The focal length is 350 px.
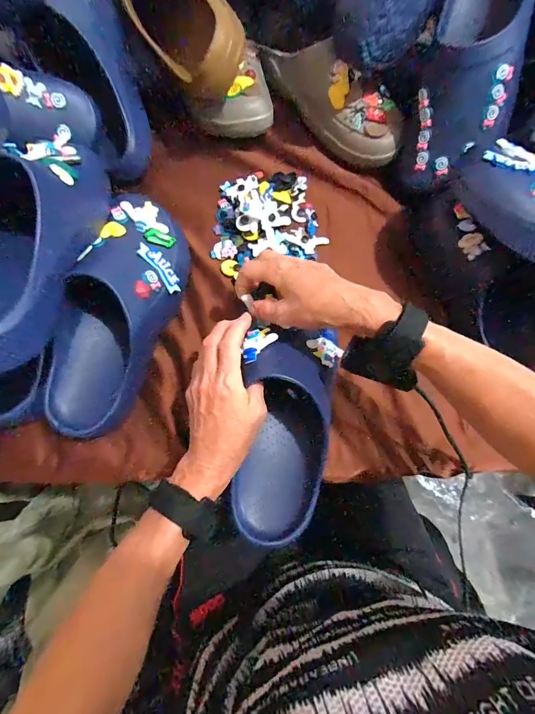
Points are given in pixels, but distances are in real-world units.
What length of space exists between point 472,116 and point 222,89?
30.8 cm

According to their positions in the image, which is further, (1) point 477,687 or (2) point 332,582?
(2) point 332,582

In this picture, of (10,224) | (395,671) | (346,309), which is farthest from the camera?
(10,224)

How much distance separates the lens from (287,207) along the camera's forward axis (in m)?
0.49

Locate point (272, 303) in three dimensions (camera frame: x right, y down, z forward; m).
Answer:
(0.005, -0.054, 0.347)

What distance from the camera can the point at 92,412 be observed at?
0.39 meters

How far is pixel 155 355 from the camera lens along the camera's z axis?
1.401 feet

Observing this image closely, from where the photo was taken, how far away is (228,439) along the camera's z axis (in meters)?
0.31

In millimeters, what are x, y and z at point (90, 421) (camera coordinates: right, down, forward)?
(-197, 72, 388)

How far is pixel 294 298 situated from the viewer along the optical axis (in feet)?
1.04

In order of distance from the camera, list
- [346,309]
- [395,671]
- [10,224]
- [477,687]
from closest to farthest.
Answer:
1. [477,687]
2. [395,671]
3. [346,309]
4. [10,224]

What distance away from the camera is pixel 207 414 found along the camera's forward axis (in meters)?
0.32

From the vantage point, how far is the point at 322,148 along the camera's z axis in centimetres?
51.3

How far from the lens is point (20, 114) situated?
14.63 inches

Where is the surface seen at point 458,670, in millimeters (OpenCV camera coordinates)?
(108, 177, 197)

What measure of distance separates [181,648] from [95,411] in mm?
307

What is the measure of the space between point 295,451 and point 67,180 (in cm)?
35.1

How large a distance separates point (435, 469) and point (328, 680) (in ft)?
0.84

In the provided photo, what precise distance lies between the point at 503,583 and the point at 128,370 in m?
1.10

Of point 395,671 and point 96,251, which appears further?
point 96,251

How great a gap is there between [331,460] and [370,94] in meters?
0.50

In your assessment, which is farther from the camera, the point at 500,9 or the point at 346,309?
the point at 500,9

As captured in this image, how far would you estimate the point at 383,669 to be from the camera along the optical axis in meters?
0.21
